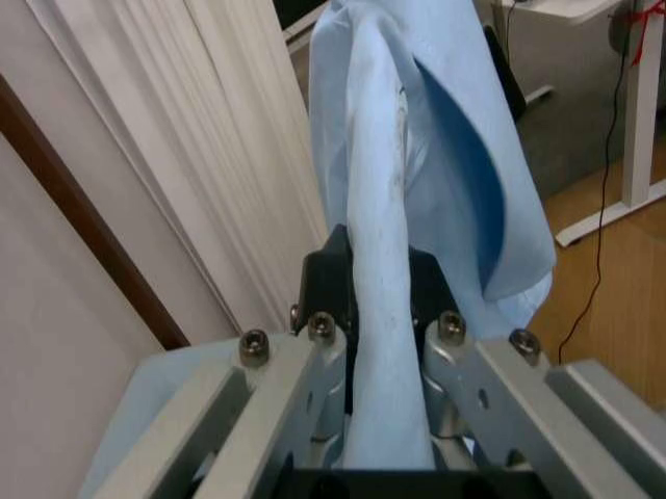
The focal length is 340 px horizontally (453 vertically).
distance from camera to pixel (631, 349) = 1007 millimetres
distance from camera to pixel (604, 322) = 1090 millimetres
distance from camera to pixel (18, 202) = 625 millimetres
distance from camera to pixel (175, 376) = 722 millimetres
distance from camera to pixel (154, 310) = 806 millimetres
distance from camera to pixel (604, 324) = 1087 millimetres
pixel (202, 210) to pixel (18, 202) dist = 545 millimetres
